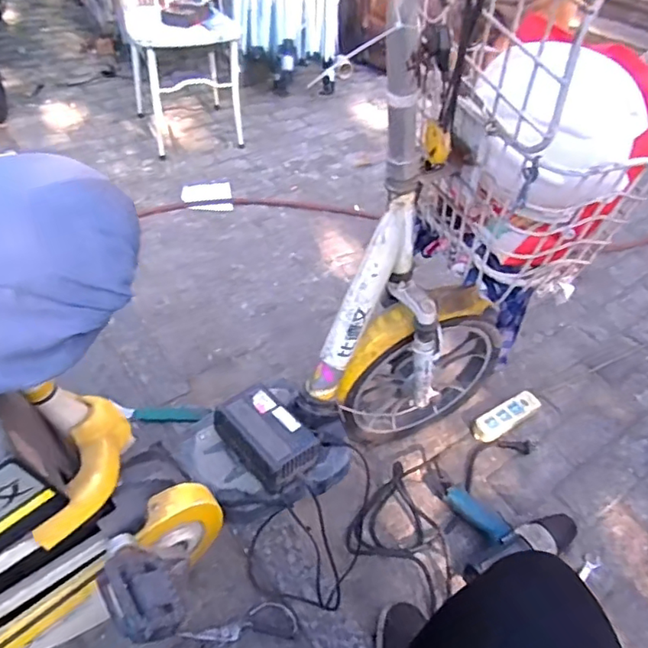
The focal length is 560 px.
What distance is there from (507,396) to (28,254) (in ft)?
4.154

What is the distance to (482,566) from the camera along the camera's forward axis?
40.46 inches

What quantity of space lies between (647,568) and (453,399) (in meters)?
0.515

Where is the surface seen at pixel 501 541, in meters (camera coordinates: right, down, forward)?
(0.348, 0.426, 1.092)

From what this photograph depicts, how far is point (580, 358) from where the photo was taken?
159.1 cm

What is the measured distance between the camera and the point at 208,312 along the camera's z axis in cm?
158.4

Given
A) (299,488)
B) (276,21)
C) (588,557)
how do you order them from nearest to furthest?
(299,488)
(588,557)
(276,21)

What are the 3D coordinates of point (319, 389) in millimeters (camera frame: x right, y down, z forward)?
(-8, 109, 932)

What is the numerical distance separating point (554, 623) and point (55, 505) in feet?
1.597

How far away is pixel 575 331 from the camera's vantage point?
165.5cm

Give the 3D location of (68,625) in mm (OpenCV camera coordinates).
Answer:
(-309, 364, 673)

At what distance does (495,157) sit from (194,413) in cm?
90.9

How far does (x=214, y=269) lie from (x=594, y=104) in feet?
3.939

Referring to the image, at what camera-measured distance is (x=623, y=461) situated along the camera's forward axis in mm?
1341

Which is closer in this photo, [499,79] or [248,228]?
[499,79]

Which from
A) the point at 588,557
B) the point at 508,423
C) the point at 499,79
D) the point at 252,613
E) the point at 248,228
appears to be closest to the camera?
the point at 499,79

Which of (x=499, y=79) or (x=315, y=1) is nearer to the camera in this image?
(x=499, y=79)

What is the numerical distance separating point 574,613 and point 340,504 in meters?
0.674

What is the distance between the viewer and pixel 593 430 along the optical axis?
1.389m

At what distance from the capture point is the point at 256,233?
1.868m

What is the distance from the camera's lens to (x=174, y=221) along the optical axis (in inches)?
75.71

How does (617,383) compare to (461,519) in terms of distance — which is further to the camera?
(617,383)

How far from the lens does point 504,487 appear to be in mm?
1250
